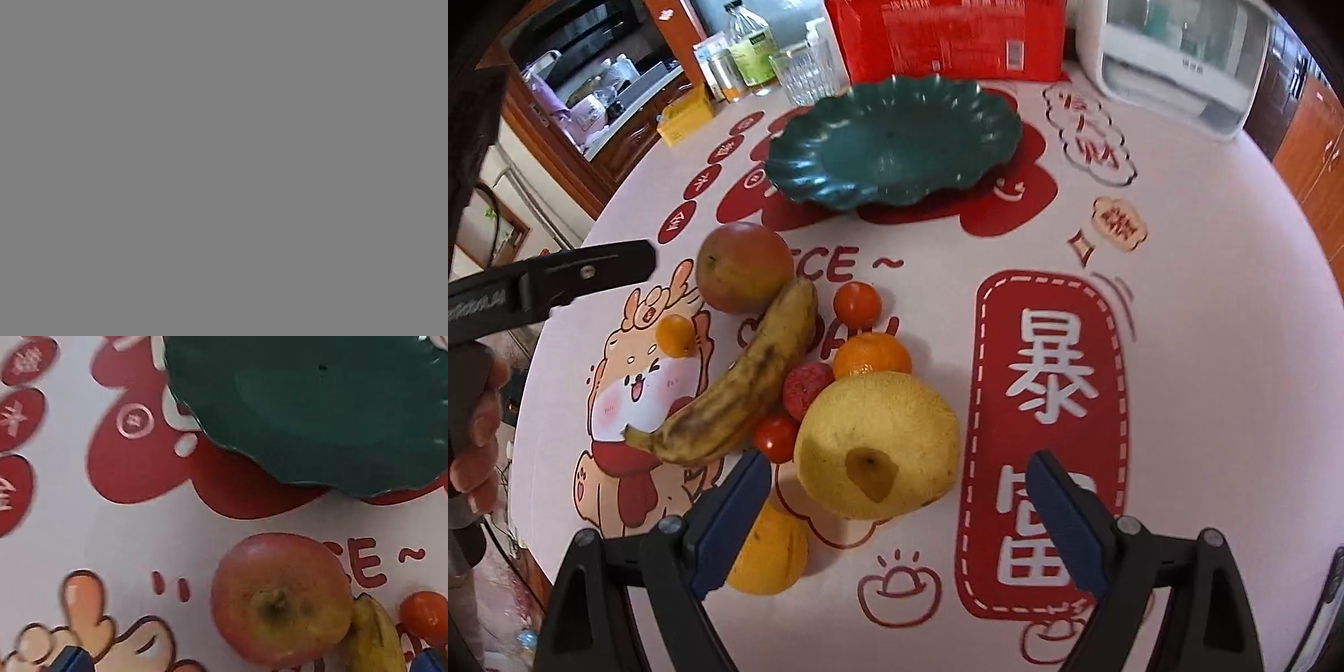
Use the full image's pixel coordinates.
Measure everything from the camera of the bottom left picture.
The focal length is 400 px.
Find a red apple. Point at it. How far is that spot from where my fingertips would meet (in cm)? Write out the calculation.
Where the fingertips would meet: at (246, 645), depth ≈ 13.1 cm
Red apple: at (282, 599), depth ≈ 16.3 cm
Ahead = object depth - fingertip depth = 16.3 - 13.1 = 3.2 cm
Right of the fingertips ≈ 1.5 cm
Down from the fingertips ≈ -1.1 cm
Total distance = √(ahead² + right² + down²) = √(3.2² + 1.5² + (-1.1)²) = 3.7 cm
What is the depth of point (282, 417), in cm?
26.1
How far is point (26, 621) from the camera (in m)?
0.198
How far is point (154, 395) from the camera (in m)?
0.269
